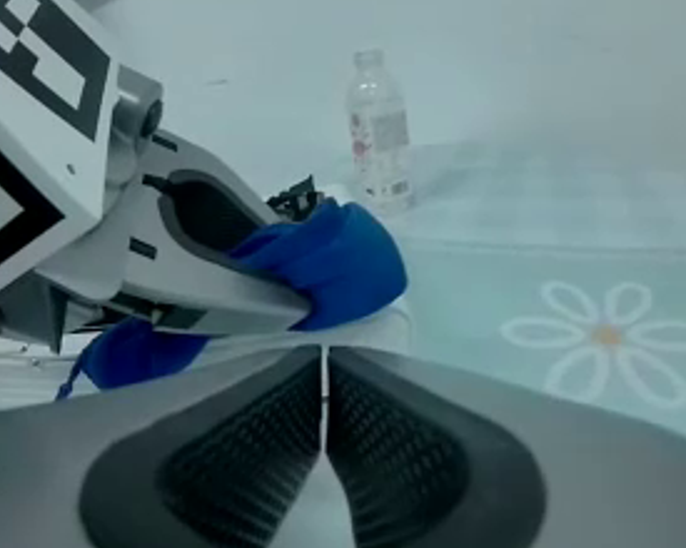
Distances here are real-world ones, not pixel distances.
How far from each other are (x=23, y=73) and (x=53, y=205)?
36mm

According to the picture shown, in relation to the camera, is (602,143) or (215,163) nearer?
(215,163)

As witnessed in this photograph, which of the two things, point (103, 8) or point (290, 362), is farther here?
point (103, 8)

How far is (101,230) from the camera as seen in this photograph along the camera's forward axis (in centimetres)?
11.8

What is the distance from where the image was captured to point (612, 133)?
715mm

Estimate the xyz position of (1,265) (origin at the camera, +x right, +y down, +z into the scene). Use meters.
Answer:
(-0.097, 0.004, 0.088)

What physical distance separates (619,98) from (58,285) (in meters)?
0.979

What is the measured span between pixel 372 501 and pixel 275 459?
2.5cm

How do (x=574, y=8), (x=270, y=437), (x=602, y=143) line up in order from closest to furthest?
(x=270, y=437) < (x=574, y=8) < (x=602, y=143)

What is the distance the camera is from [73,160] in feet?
0.266

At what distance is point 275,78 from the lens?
86.0cm

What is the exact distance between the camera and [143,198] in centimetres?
14.1

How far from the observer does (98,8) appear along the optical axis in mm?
871

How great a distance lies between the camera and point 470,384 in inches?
3.42

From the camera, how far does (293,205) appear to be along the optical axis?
39.3 centimetres

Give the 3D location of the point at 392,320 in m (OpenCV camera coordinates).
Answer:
(0.030, 0.029, 0.237)

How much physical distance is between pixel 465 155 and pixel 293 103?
460 millimetres

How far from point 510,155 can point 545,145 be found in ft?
0.577

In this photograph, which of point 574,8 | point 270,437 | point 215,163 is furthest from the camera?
point 574,8

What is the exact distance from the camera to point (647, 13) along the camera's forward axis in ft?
1.795

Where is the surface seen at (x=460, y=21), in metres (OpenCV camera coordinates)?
(0.267, -0.534, 0.672)

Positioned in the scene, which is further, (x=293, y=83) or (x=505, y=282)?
(x=293, y=83)

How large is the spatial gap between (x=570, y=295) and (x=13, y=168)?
1.268ft
